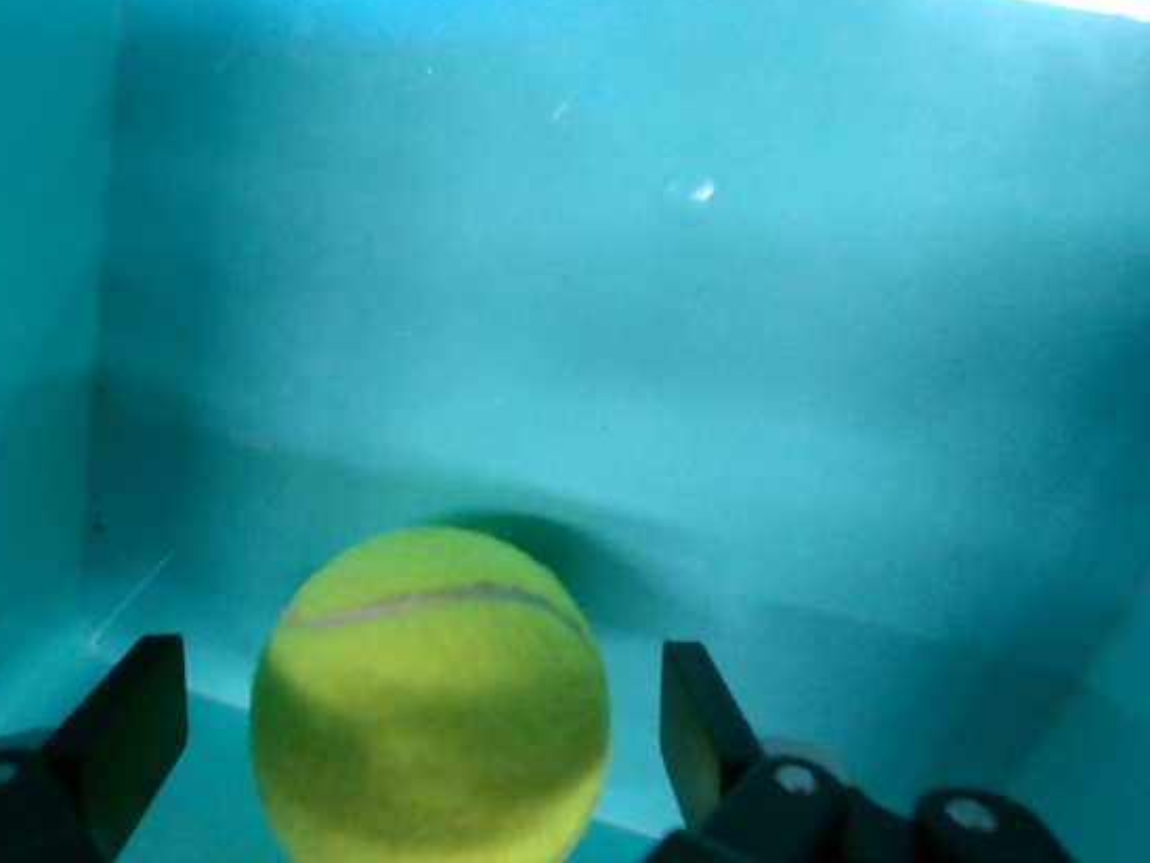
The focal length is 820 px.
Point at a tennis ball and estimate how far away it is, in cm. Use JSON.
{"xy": [429, 706], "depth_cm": 12.8}
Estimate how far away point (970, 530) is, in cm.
15.9
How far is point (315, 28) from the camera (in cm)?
14.4
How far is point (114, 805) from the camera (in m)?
0.120
